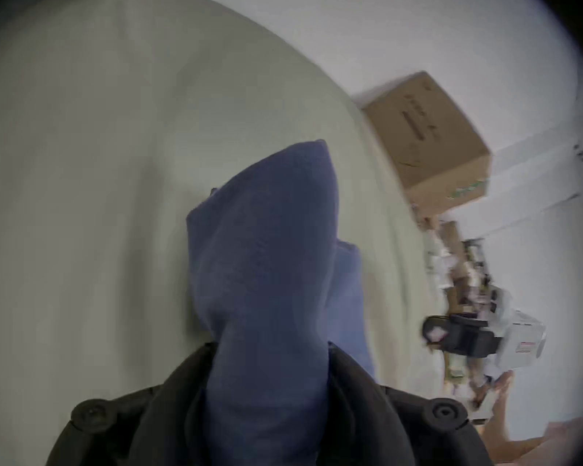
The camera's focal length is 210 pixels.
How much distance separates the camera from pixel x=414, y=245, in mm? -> About 682 millimetres
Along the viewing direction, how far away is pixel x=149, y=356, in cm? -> About 8.8 centimetres
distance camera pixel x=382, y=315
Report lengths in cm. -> About 31.2 centimetres
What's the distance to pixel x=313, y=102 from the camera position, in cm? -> About 44.5 centimetres
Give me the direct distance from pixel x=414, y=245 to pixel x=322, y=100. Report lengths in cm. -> About 57.1 centimetres
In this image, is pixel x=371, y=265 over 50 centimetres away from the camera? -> No
